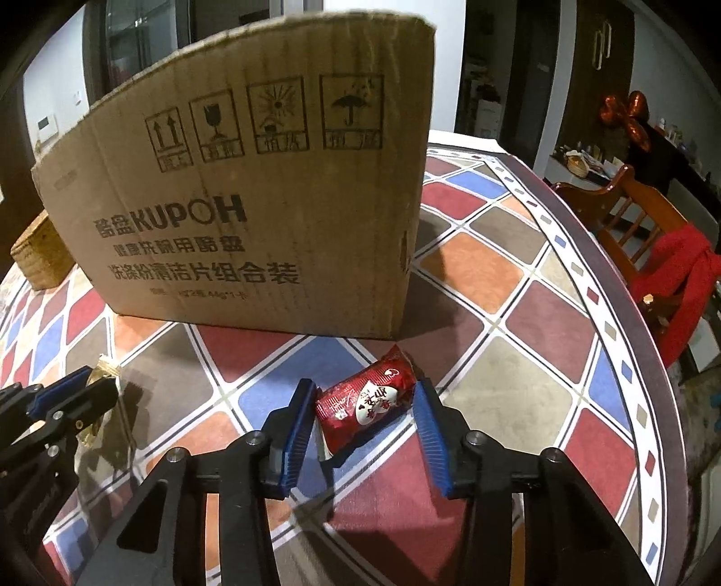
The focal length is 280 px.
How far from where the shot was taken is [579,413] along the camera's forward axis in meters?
0.128

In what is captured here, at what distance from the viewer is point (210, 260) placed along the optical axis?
0.383 feet

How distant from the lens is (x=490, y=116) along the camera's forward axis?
7.954ft

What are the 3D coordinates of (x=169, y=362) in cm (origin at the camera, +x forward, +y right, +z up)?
(15.1, -13.1, -3.5)

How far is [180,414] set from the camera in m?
0.130

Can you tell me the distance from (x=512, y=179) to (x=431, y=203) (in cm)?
18.1

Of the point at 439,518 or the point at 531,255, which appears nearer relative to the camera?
the point at 439,518

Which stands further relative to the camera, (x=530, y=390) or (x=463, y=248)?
(x=463, y=248)

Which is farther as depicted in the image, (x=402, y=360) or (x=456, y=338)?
(x=456, y=338)

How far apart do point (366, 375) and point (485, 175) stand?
0.352m

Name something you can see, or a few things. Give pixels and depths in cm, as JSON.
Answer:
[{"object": "red snack packet", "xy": [365, 404], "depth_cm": 11.1}]

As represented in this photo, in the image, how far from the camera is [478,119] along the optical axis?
2482mm

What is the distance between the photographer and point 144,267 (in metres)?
0.121

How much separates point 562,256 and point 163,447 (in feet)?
1.173

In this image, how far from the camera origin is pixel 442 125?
3.478ft

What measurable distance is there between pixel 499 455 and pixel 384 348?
10.4 centimetres

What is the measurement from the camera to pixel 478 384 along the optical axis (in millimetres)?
146

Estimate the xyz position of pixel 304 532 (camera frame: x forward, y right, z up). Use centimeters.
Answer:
(9.7, -2.8, -10.4)
